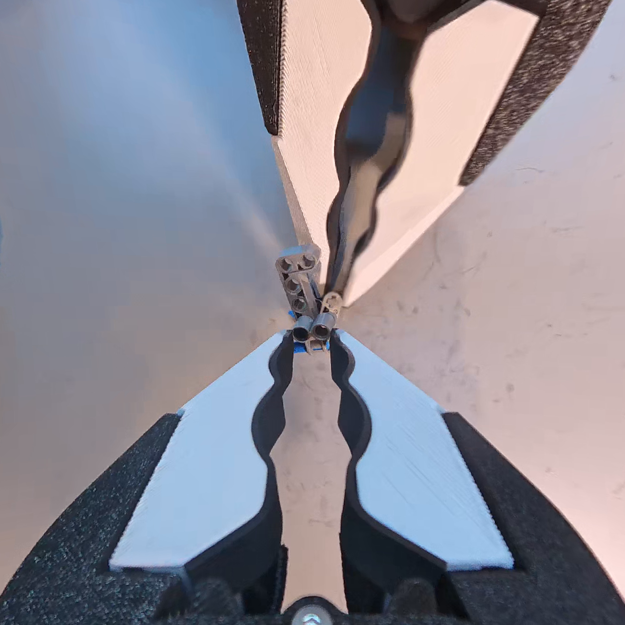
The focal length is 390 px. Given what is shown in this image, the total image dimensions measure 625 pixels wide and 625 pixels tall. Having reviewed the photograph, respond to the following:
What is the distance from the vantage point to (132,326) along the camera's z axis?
0.18m

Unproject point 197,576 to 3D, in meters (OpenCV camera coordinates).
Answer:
(-0.018, 0.042, 0.056)

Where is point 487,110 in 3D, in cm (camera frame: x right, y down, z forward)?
(4.8, -5.3, 11.9)

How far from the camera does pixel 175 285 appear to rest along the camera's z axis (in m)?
0.18

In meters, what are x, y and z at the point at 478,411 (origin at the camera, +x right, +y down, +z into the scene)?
(0.073, 0.046, 0.168)

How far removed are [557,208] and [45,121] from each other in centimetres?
23.0

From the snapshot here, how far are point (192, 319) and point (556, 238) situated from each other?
0.542ft

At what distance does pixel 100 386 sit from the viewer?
0.568 ft

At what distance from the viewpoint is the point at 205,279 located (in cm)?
18.0

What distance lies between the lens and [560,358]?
0.563 feet

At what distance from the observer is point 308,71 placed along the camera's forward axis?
0.406 ft

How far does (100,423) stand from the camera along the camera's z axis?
0.17 m

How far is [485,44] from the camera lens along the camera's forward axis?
0.11 meters

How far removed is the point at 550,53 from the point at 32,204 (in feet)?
0.66

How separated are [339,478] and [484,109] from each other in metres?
0.14

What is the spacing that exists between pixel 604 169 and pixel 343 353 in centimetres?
15.2

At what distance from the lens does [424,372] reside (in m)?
0.17
